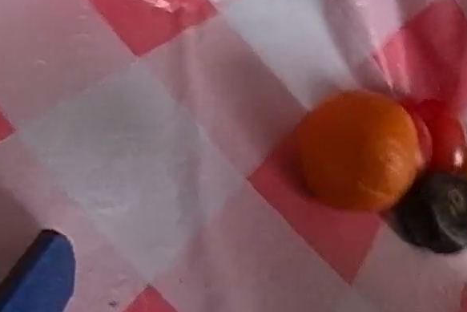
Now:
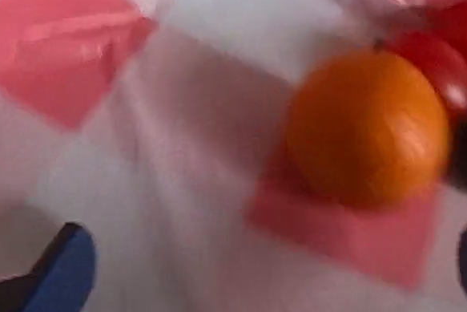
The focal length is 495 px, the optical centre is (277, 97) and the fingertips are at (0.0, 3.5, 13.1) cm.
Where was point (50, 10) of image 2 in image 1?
out of view
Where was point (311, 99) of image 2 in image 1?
[326, 112]
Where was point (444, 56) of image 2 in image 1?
[419, 128]
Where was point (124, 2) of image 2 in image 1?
out of view
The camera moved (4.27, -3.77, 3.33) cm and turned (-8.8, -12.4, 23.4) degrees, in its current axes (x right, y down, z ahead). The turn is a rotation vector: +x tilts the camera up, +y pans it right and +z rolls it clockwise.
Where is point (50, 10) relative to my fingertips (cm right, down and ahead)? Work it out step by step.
Same point in image 1: out of view, so can't triangulate
Depth by eye ≈ 15.1 cm
Right of the camera ≈ -7.6 cm
Down from the camera ≈ -2.9 cm
From the fingertips = (right, down, depth) - fingertips = (-7.6, -2.9, 15.1) - (0.0, 3.5, 13.1) = (-7.6, -6.4, 2.0) cm
Between the fingers? no
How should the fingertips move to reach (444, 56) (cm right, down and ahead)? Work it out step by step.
Same point in image 1: (419, 128)
Lens distortion: small
With the camera's turn undone = (419, 128) rotated by (8.8, 12.4, -23.4) degrees = (529, -36)
Shift in y = -36 - 56 = -92 px
Pixels from centre = -36 - 97 = -133 px
Depth = (focal length · move down - pixels from centre · move ahead) / shift = (495 · (-3.77) - (-133) · 3.33) / (-92) = (-1866.15 - (-442.89)) / (-92) = -1423.26 / (-92) = 15.5 cm
Right of the camera ≈ 5.4 cm
Down from the camera ≈ -1.3 cm
From the fingertips = (right, down, depth) - fingertips = (5.4, -1.3, 15.5) - (0.0, 3.5, 13.1) = (5.4, -4.8, 2.4) cm
Between the fingers? no
